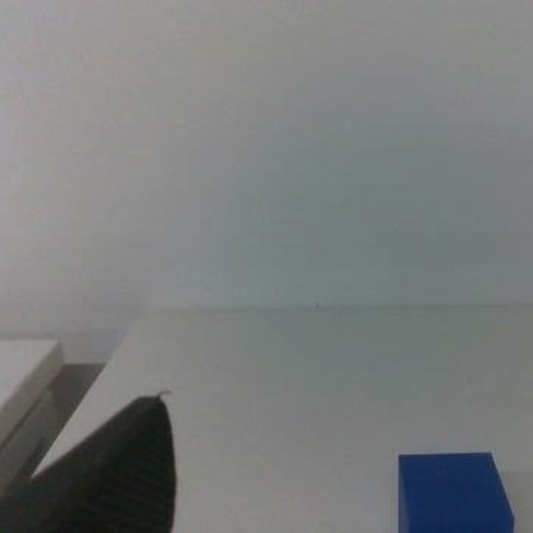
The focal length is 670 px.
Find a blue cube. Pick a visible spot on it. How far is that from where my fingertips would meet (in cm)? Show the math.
Where the fingertips would meet: pixel (375, 441), depth ≈ 11.9 cm
Blue cube: pixel (455, 493), depth ≈ 33.5 cm
Forward = object depth - fingertip depth = 33.5 - 11.9 = 21.6 cm
Right of the fingertips ≈ 4.7 cm
Down from the fingertips ≈ 8.2 cm
Total distance = √(forward² + right² + down²) = √(21.6² + 4.7² + 8.2²) = 23.6 cm
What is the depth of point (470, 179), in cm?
60.7
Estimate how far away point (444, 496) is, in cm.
33.4
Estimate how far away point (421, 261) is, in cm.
63.6
